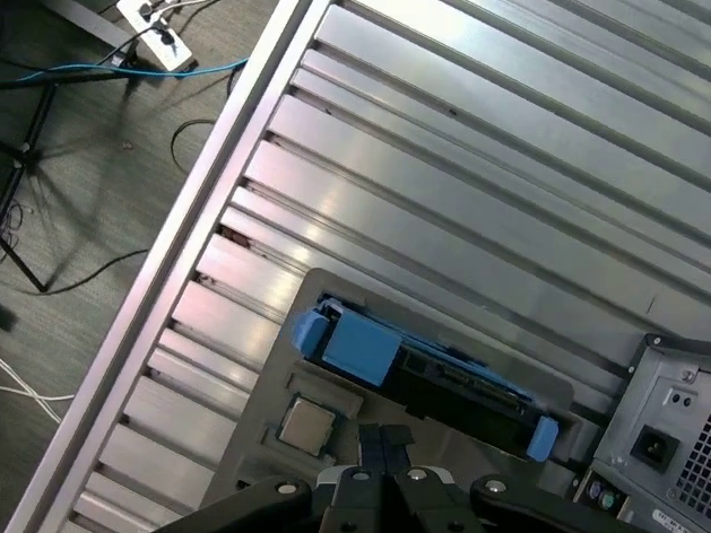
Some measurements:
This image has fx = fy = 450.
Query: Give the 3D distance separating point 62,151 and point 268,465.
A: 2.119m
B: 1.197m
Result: B: 1.197m
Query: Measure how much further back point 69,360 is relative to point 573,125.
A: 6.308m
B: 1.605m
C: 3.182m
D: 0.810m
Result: D: 0.810m
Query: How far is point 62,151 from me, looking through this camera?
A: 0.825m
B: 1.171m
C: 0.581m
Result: B: 1.171m
